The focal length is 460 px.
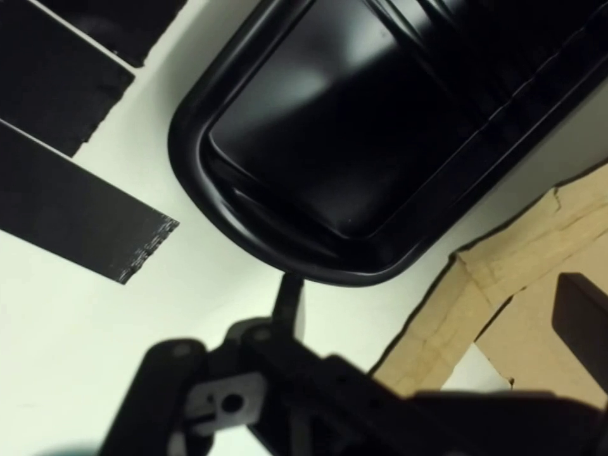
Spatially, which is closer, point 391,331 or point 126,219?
point 126,219

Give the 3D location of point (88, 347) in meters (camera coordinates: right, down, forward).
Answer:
(-0.129, 0.072, 0.291)

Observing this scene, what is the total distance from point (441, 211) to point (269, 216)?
9.8 centimetres

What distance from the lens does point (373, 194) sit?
0.901ft

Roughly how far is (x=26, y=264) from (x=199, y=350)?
184 millimetres

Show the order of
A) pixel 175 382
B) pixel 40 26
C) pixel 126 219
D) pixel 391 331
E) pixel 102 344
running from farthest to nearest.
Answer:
1. pixel 391 331
2. pixel 102 344
3. pixel 126 219
4. pixel 40 26
5. pixel 175 382

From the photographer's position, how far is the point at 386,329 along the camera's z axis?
1.146 ft

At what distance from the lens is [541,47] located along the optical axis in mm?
243

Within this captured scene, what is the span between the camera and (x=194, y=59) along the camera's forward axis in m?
0.215

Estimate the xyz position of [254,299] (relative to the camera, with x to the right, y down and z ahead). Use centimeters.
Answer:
(-3.2, 4.6, 30.2)

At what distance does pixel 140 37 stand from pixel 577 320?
202 mm

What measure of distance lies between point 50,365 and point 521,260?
27.3 cm

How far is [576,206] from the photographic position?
17.5 centimetres

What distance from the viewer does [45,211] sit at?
0.239 metres

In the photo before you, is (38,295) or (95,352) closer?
(38,295)

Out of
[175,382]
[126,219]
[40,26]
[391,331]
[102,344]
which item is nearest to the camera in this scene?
[175,382]

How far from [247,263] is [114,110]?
0.370ft

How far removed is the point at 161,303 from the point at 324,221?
11.0 centimetres

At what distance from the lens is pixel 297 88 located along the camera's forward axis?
0.752 ft

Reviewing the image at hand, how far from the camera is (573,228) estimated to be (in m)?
0.188

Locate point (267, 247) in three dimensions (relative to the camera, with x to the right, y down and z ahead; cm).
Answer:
(-1.9, 1.0, 24.5)

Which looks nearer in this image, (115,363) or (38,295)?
(38,295)

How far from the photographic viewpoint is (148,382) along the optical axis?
10.0cm
